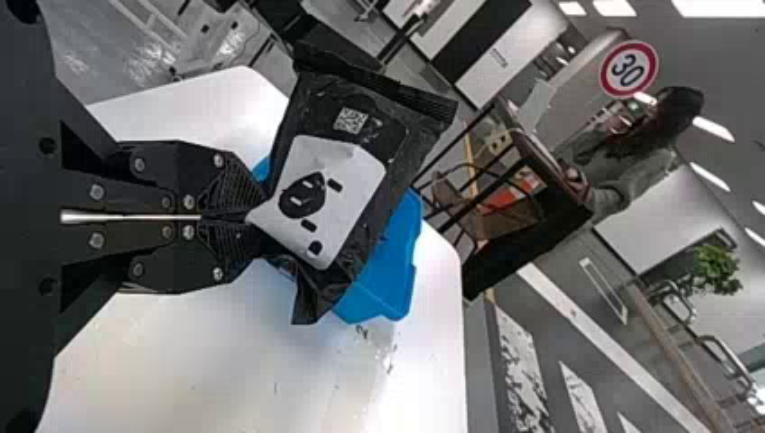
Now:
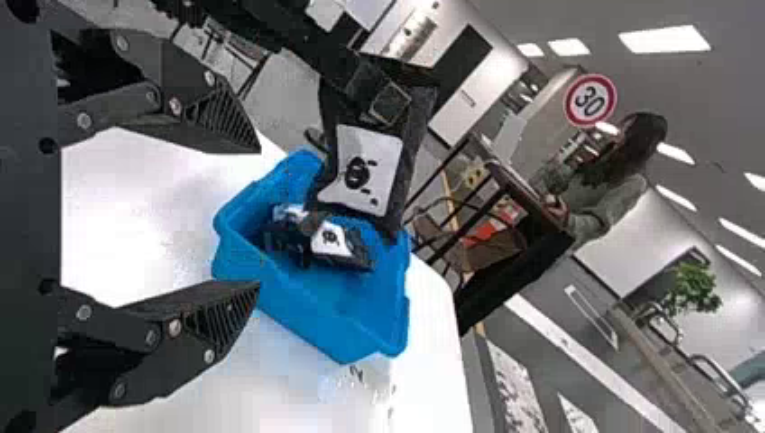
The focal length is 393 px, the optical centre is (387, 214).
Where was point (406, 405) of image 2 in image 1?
[406, 362]
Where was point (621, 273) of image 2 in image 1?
[640, 249]
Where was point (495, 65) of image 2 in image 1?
[532, 23]
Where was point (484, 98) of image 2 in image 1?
[517, 58]
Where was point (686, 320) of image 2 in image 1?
[701, 301]
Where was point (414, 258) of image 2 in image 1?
[425, 227]
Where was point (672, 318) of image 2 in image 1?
[687, 298]
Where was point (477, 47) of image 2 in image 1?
[515, 4]
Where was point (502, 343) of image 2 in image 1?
[510, 309]
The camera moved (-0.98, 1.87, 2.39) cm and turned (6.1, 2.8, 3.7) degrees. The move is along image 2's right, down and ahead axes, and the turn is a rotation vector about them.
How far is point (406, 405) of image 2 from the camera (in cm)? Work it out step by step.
In image 1: (406, 362)
Lens distortion: small
With the camera's turn undone = (406, 362) rotated by (-6.1, -2.8, -3.7) degrees = (399, 411)
Parallax in x = 399 - 406 = -7 px, too small to triangulate
Depth by eye ~ 46.7 cm
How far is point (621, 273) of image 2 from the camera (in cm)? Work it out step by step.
In image 1: (640, 249)
Lens distortion: small
With the camera's turn undone = (640, 249) rotated by (-6.1, -2.8, -3.7) degrees = (620, 274)
Parallax in x = 620 - 621 = -1 px, too small to triangulate
Depth by eye ~ 668.8 cm
